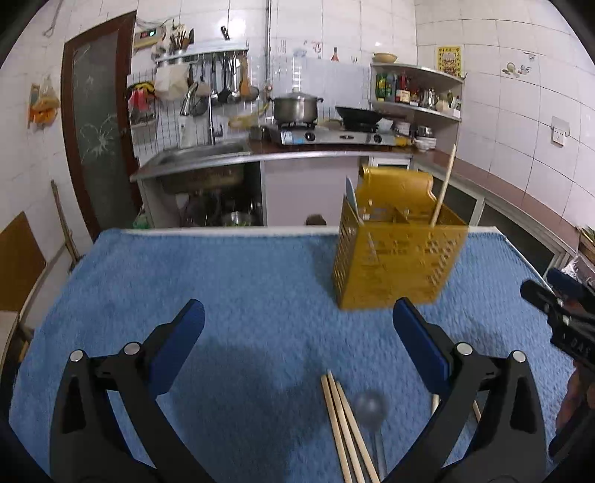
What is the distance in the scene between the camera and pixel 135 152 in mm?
1211

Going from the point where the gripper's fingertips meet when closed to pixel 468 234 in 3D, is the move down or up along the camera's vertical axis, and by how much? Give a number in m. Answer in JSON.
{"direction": "up", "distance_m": 0.041}

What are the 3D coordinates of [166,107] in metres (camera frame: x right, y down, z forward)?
(-0.844, -0.838, 1.134)

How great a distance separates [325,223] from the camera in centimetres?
137.8

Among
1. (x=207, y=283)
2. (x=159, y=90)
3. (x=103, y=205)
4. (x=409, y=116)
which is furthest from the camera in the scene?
(x=409, y=116)

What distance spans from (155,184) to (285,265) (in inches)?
39.21

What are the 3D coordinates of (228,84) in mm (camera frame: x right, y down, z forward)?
(-419, -929, 1129)

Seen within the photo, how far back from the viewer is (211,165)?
35.99 inches

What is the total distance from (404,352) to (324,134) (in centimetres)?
108.3

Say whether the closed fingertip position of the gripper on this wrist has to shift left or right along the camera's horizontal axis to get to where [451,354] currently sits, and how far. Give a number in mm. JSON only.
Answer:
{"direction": "right", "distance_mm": 56}

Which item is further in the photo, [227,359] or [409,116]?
[409,116]

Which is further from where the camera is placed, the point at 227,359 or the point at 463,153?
the point at 463,153

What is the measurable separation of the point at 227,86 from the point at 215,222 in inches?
33.48

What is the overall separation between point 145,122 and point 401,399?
1.547 m

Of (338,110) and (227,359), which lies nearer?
(227,359)

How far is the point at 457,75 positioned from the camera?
110.7cm

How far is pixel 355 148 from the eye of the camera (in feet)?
3.691

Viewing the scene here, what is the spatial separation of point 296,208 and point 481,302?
1052mm

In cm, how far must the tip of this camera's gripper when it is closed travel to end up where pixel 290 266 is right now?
22.6

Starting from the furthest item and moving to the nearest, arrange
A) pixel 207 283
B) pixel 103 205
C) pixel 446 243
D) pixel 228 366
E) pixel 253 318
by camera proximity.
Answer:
1. pixel 103 205
2. pixel 207 283
3. pixel 253 318
4. pixel 446 243
5. pixel 228 366

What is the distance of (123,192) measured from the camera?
1328mm

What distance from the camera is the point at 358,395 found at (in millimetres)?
185

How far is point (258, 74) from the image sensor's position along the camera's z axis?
120.5cm

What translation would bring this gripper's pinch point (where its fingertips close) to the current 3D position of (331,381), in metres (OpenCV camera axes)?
(0.035, 0.112, 0.068)

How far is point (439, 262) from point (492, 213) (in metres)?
0.926

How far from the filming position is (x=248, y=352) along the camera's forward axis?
0.746ft

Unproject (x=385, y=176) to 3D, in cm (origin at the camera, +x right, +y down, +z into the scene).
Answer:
(11.0, -7.5, 26.4)
